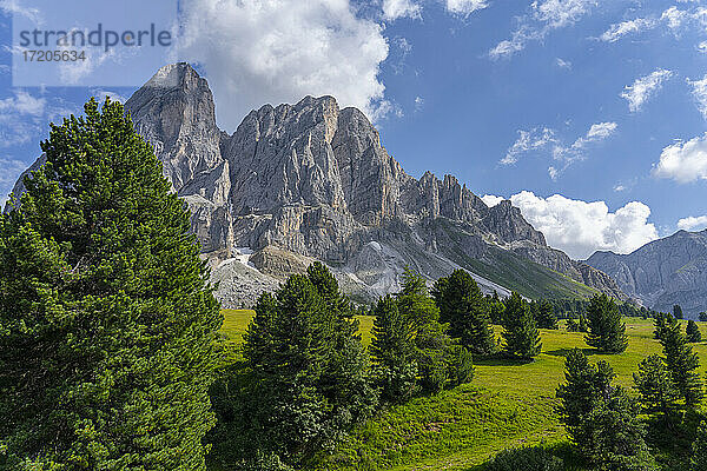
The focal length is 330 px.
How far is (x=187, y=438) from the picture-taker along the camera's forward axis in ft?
51.0

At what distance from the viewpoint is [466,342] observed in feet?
170

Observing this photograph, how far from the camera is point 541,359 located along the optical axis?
160 ft

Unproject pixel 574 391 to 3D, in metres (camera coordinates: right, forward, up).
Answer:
(13.90, 20.61, -9.83)

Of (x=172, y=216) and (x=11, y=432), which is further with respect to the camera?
(x=172, y=216)

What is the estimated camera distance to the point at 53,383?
12867mm

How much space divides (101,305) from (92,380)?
122 inches

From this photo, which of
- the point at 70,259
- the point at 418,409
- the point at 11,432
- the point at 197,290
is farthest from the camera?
the point at 418,409

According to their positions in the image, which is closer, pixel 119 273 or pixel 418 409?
pixel 119 273

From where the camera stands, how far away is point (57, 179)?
50.2ft

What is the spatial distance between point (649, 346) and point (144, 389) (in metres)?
83.7

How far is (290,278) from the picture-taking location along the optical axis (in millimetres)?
31719

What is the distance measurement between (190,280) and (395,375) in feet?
69.8

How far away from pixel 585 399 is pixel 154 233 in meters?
26.6

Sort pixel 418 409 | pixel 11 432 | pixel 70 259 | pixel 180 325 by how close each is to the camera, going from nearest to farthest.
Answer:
1. pixel 11 432
2. pixel 70 259
3. pixel 180 325
4. pixel 418 409

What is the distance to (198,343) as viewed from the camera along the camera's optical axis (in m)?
18.4

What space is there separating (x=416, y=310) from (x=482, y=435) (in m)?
12.3

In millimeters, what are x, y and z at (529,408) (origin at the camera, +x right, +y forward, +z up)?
(15323, 28484, -15015)

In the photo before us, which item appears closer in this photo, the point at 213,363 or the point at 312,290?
the point at 213,363

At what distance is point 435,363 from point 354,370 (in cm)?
903

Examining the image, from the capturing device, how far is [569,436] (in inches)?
829

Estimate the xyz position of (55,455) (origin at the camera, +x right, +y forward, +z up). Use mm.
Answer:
(-10746, 11828, -7937)

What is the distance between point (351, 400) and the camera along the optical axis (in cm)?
2920
